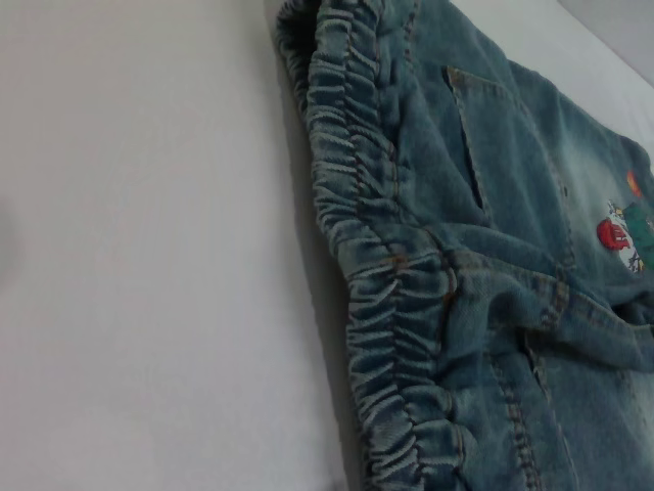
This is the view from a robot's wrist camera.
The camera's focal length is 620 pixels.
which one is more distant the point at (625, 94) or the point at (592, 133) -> point at (625, 94)
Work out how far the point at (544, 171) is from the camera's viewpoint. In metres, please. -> 0.44
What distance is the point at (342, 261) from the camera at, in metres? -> 0.25
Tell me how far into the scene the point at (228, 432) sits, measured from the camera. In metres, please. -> 0.21
